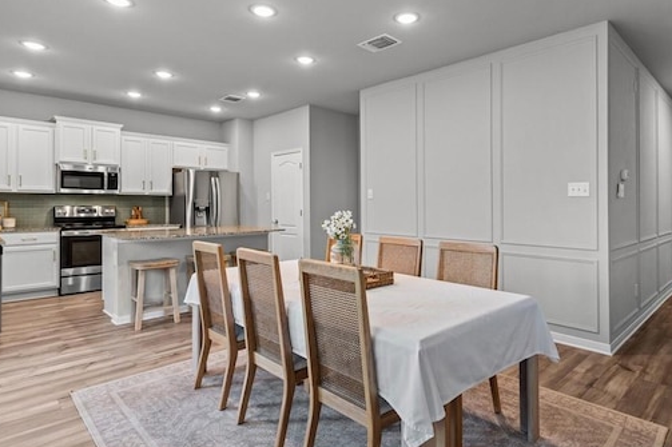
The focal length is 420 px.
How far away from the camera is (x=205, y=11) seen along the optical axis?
3.17m

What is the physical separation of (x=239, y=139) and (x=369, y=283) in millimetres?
5486

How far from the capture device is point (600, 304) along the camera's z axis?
326 cm

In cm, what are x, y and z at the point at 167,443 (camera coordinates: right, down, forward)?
(-84, 110, 220)

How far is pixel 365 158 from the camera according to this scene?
5173mm

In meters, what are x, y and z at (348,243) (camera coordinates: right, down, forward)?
(0.08, 0.12, 2.54)

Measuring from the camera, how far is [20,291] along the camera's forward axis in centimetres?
539

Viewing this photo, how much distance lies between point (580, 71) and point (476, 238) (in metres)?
1.71

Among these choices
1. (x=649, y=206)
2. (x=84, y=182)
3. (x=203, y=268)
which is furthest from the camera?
(x=84, y=182)

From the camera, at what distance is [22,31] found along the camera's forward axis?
3.64 meters

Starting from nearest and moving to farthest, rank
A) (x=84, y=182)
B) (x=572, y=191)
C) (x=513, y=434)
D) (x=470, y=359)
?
(x=470, y=359)
(x=513, y=434)
(x=572, y=191)
(x=84, y=182)

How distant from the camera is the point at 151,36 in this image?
12.1ft

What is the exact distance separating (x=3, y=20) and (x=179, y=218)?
11.7 ft

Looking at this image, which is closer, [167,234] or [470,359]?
[470,359]

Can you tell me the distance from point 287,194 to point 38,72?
3308mm

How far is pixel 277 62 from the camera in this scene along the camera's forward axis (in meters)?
4.29

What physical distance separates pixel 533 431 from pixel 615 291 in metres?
1.88

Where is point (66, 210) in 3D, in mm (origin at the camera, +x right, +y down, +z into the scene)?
(-3619, -187, 5943)

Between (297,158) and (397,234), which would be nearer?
(397,234)

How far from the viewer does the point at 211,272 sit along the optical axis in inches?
104

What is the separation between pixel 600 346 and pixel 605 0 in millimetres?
2625

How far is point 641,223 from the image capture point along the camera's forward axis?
3962 mm

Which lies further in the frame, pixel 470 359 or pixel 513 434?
pixel 513 434
